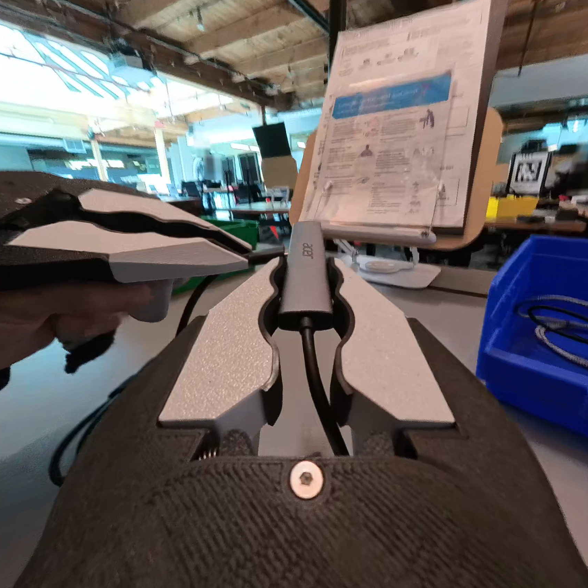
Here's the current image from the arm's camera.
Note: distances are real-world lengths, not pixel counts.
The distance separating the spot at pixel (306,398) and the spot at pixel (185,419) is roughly 20 centimeters.
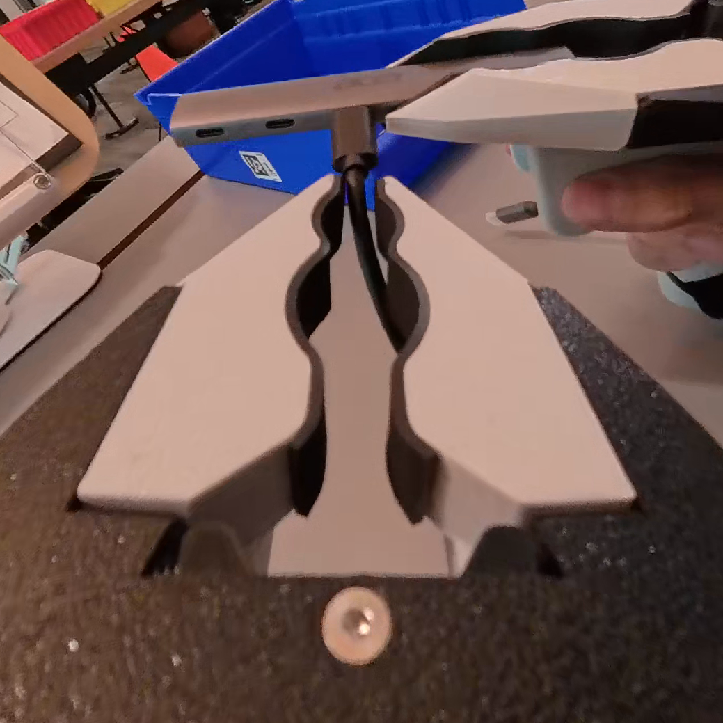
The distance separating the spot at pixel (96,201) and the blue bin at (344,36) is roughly 34 centimeters.
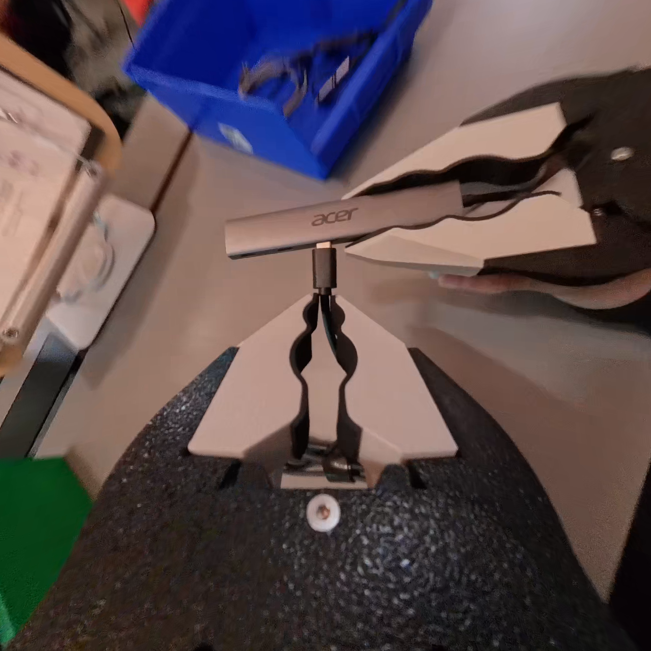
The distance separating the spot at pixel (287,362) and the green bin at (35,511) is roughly 39 centimeters.
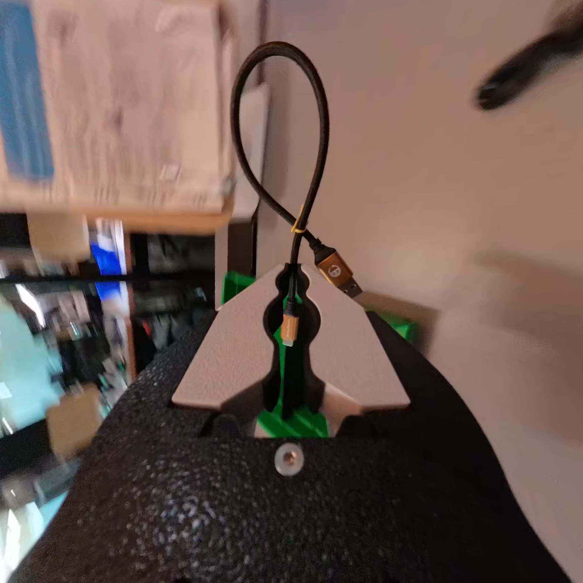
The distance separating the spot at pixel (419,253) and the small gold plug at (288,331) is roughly 23 centimeters.
